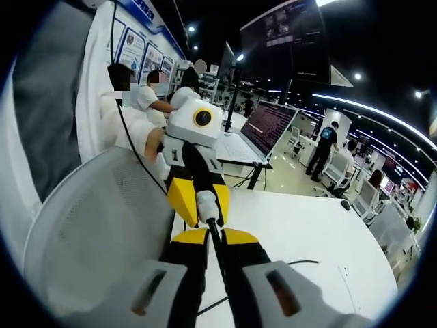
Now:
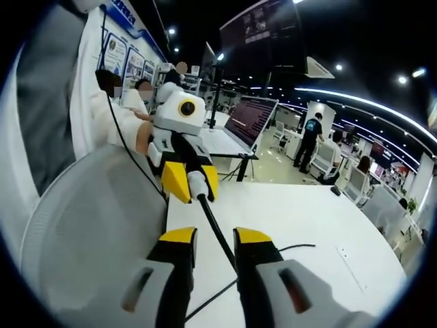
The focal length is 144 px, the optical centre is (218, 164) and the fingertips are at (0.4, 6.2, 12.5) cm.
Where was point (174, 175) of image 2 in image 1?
[181, 194]
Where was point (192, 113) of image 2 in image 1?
[208, 123]
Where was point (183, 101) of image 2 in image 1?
[198, 110]
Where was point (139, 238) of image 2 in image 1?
[144, 243]
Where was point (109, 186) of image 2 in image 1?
[115, 191]
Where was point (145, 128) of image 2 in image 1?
[155, 135]
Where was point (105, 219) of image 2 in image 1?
[110, 224]
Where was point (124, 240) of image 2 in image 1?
[129, 245]
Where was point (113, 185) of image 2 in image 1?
[120, 188]
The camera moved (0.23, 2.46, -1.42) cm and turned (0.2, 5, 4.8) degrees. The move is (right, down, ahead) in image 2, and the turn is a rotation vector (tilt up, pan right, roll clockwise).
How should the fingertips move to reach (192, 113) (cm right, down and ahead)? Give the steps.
Same point in image 1: (208, 123)
Lens distortion: too large to triangulate
Estimated depth ≈ 20.8 cm
Right of the camera ≈ -3.9 cm
Down from the camera ≈ -7.9 cm
From the fingertips = (right, down, depth) - fingertips = (-3.9, -7.9, 20.8) - (0.4, 6.2, 12.5) = (-4.3, -14.1, 8.3) cm
Between the fingers? no
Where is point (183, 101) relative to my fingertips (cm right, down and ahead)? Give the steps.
Same point in image 1: (198, 110)
Lens distortion: too large to triangulate
Estimated depth ≈ 19.4 cm
Right of the camera ≈ -5.2 cm
Down from the camera ≈ -9.3 cm
From the fingertips = (right, down, depth) - fingertips = (-5.2, -9.3, 19.4) - (0.4, 6.2, 12.5) = (-5.6, -15.5, 6.9) cm
Between the fingers? no
